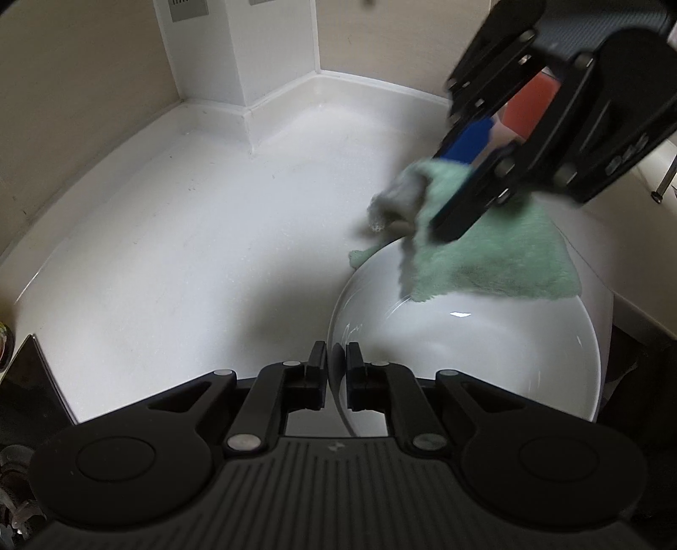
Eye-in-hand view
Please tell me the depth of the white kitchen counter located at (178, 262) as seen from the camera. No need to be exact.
27 cm
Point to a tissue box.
I don't see any tissue box in this image.
